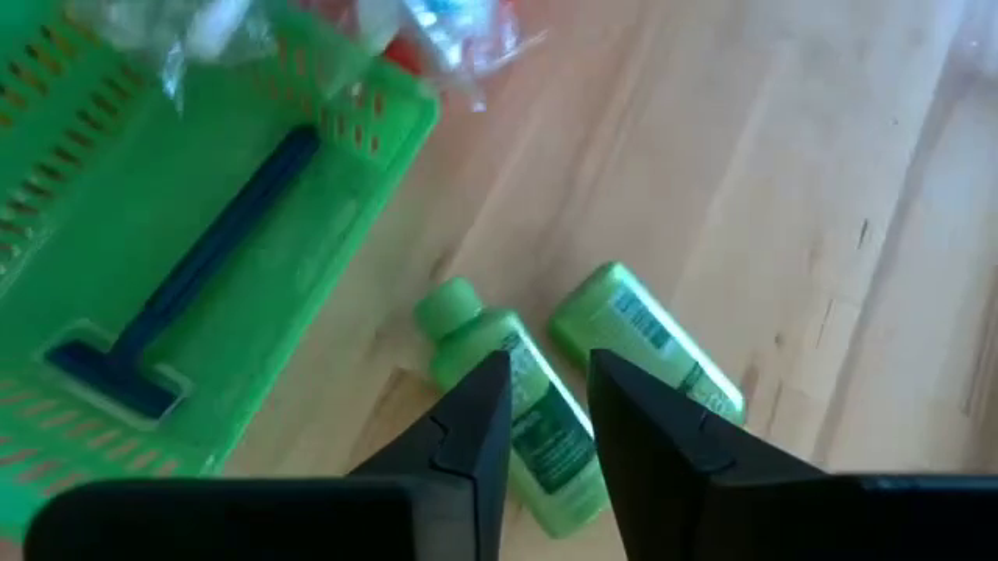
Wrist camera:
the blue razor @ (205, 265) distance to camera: 17.5 cm.
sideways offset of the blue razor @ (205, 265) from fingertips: Left: 11.7 cm.
